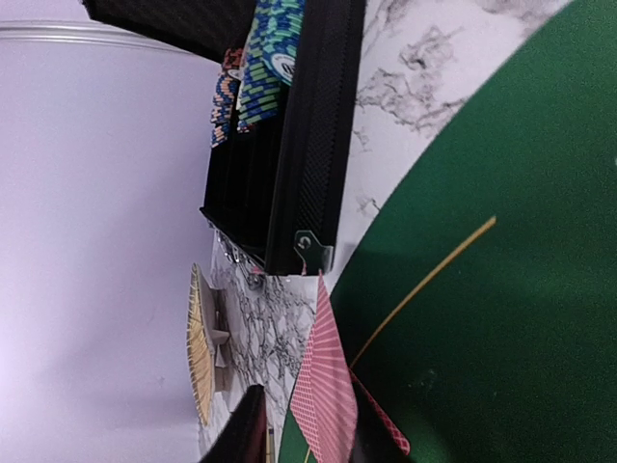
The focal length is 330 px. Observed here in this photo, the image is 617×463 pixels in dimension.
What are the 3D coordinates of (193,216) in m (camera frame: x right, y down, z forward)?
(-0.182, -0.022, 0.545)

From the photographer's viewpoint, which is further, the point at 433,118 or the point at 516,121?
the point at 433,118

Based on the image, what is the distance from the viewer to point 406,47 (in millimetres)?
119

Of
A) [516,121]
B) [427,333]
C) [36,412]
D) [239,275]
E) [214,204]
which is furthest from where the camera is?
[36,412]

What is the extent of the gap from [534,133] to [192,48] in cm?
42.5

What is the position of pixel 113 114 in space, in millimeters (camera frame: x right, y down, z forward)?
(-309, -189, 466)

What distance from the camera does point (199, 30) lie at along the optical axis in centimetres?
33.5

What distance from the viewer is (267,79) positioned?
193mm

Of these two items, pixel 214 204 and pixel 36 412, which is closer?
pixel 214 204

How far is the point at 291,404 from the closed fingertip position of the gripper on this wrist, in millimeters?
103

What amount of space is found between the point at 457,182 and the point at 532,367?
56mm

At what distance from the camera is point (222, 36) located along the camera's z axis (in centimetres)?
34.0

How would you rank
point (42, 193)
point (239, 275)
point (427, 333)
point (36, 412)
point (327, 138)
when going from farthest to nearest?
point (36, 412), point (42, 193), point (239, 275), point (327, 138), point (427, 333)

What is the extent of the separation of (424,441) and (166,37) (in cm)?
46.7

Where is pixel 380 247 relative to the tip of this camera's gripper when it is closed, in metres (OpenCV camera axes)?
(0.029, -0.045, 0.031)

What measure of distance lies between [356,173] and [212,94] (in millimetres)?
456

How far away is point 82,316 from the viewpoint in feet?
1.640

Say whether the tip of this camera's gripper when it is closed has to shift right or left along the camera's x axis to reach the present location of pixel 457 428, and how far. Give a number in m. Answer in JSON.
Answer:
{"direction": "right", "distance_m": 0.044}

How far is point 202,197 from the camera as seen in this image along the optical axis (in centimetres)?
54.4

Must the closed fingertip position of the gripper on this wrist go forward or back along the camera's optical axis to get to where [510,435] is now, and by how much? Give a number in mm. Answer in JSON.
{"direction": "back", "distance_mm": 33}

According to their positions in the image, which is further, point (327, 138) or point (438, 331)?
point (327, 138)

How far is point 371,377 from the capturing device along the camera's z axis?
11.8cm

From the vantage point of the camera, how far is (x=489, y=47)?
0.080 meters

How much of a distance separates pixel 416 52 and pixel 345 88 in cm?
4.6

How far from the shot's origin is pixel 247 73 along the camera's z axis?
19.9 centimetres

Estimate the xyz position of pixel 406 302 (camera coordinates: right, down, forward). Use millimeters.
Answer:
(36, 25, 107)

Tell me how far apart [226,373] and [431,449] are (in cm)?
33.5
